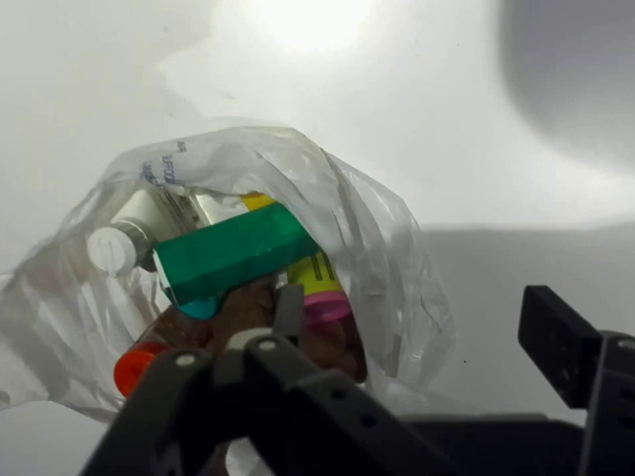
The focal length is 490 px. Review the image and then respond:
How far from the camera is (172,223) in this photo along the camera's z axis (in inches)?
13.42

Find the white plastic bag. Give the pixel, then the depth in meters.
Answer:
[389, 264], 0.375 meters

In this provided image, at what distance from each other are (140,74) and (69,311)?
19.3 cm

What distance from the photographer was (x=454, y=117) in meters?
0.364

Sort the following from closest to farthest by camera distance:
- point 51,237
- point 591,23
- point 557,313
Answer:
point 557,313, point 591,23, point 51,237

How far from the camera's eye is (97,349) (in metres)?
0.397

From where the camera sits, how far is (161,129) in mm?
396

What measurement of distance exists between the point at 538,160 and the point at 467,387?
8.06 inches

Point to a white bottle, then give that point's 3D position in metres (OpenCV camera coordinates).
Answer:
(129, 232), at (-0.115, -0.003, 0.301)

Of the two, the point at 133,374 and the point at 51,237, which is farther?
the point at 51,237

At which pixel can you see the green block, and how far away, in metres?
(234, 251), 0.322 metres

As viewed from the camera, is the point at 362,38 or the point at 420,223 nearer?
the point at 362,38

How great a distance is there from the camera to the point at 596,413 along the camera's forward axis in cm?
8.7

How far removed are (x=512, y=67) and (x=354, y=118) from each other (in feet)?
0.390

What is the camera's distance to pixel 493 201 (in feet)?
1.243

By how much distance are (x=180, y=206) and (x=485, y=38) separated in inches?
9.91

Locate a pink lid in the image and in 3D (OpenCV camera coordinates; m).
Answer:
[327,307], at (0.007, 0.052, 0.366)

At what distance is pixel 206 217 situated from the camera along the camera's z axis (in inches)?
15.66

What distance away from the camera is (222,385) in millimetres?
112

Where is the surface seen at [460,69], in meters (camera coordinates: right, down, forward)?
(0.104, -0.123, 0.354)

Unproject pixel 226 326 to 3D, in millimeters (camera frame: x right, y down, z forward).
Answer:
(-67, 66, 359)
